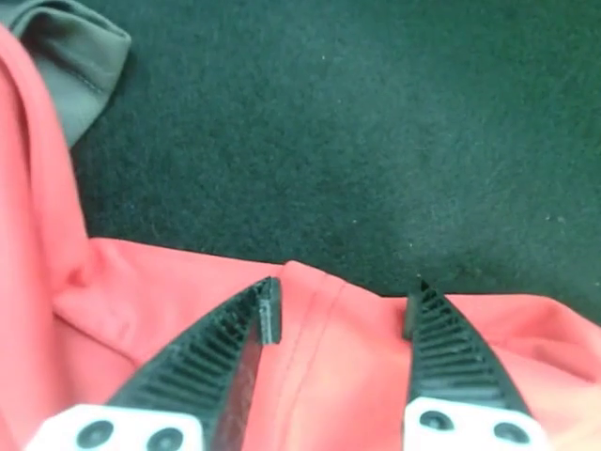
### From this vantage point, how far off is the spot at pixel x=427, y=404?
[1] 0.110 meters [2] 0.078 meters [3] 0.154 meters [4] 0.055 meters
2

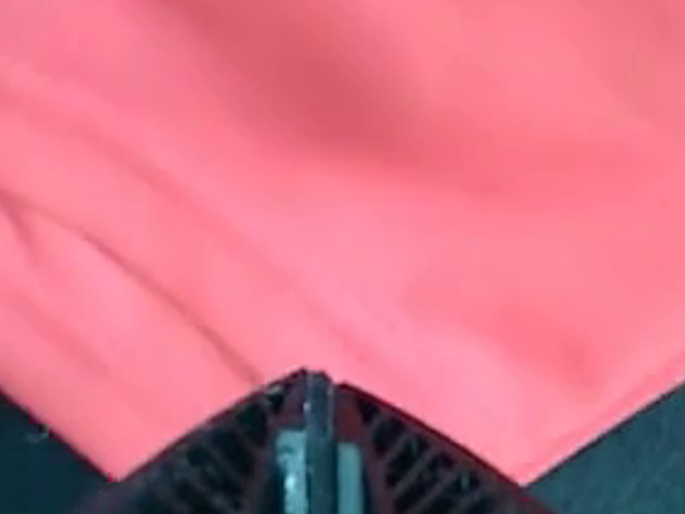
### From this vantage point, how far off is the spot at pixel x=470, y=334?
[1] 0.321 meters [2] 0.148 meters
2

